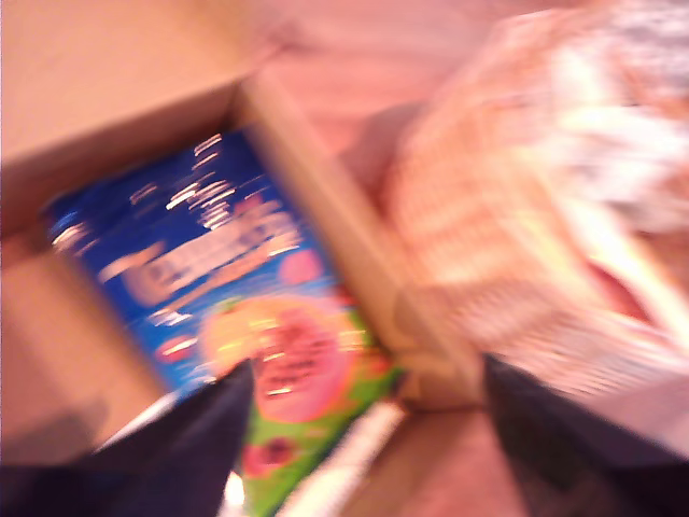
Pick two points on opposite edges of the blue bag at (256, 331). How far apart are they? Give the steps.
True size ≈ 16.3 cm
Opposite edges: (137, 168), (337, 443)
Size in the image = √((337 − 137)² + (443 − 168)²) = 340 px
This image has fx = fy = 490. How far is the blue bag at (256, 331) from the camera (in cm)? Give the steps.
Depth = focal length × true size ÷ size in the image = 490 × 16.3 ÷ 340 = 23.5 cm
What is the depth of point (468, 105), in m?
0.258
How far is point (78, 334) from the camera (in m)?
0.230
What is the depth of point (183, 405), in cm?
10.3
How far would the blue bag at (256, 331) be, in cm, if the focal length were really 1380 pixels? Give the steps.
Depth = focal length × true size ÷ size in the image = 1380 × 16.3 ÷ 340 = 66.2 cm
